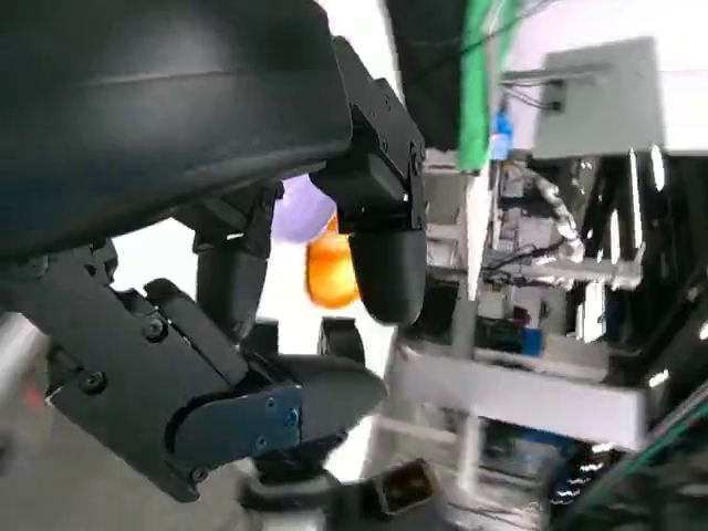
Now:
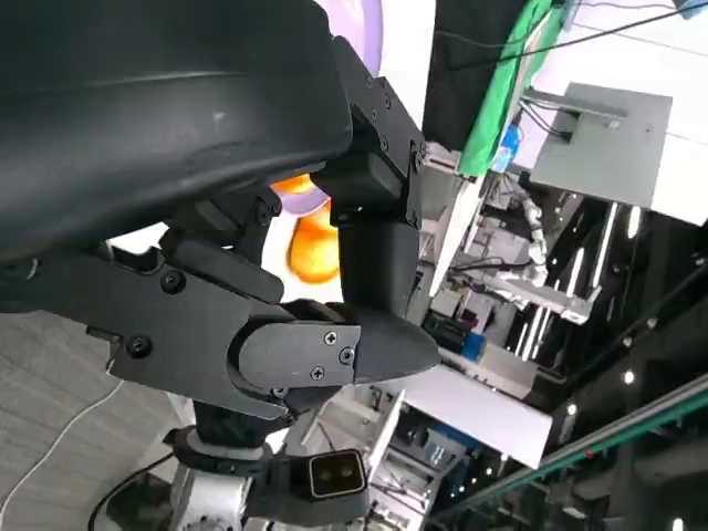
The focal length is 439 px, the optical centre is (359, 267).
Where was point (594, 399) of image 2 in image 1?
[677, 363]
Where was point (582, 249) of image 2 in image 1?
[614, 214]
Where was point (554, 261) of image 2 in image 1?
[589, 234]
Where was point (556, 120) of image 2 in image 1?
[542, 93]
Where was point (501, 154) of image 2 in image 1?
[497, 141]
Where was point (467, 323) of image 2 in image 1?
[519, 321]
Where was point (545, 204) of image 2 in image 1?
[560, 180]
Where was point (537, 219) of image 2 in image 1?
[555, 196]
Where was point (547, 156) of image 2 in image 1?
[543, 130]
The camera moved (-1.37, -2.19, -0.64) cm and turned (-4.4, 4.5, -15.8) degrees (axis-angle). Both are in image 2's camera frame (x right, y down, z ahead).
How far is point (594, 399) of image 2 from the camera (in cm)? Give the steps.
In image 1: (677, 363)
Lens distortion: small
With the camera's turn undone = (677, 363) rotated by (4.4, -4.5, 15.8) degrees = (592, 397)
Parallax in x = 592 - 594 = -2 px, too small to triangulate
Depth by eye ~ 395.3 cm
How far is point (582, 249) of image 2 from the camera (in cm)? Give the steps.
In image 1: (614, 214)
Lens distortion: small
With the camera's turn undone = (614, 214) rotated by (4.4, -4.5, 15.8) degrees = (581, 247)
Parallax in y = 247 - 249 = -2 px, too small to triangulate
Depth by eye ~ 475.8 cm
